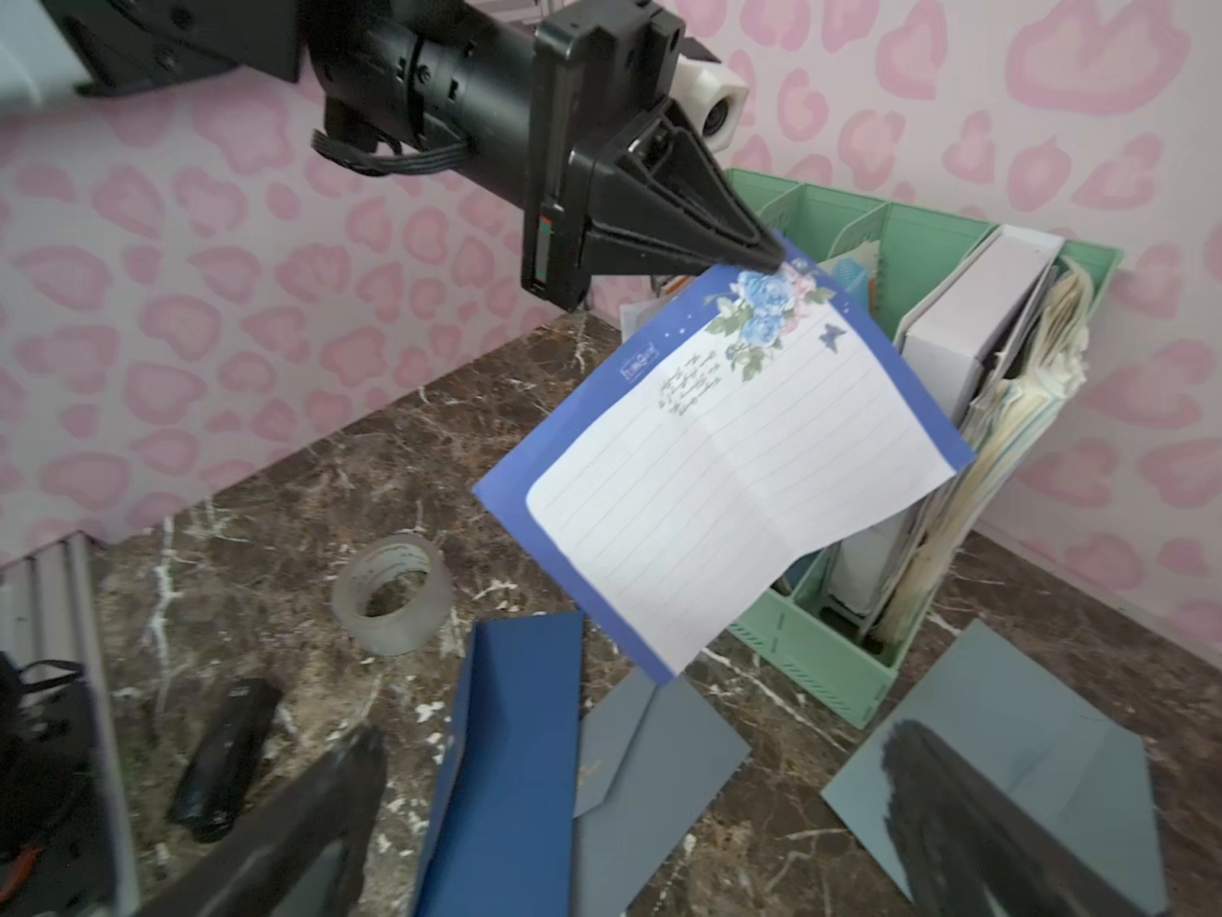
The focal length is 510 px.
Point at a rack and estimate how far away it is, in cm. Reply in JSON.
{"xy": [819, 665], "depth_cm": 40.4}
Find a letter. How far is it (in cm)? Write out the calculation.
Pixel: (732, 476)
Edge pixels: (567, 591), (881, 331)
Apparent size = √((881 - 567)² + (591 - 331)²) = 408 px
Real size ≈ 16.6 cm
Distance from the camera = focal length · real size / apparent size = 510 · 16.6 / 408 = 20.8 cm
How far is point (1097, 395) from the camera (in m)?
0.438
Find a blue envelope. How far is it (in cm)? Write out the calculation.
Pixel: (509, 762)
Edge pixels: (443, 762), (576, 769)
Apparent size = √((576 - 443)² + (769 - 762)²) = 133 px
Real size ≈ 10.5 cm
Distance from the camera = focal length · real size / apparent size = 510 · 10.5 / 133 = 40.3 cm
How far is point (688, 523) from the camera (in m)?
0.228
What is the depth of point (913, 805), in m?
0.087
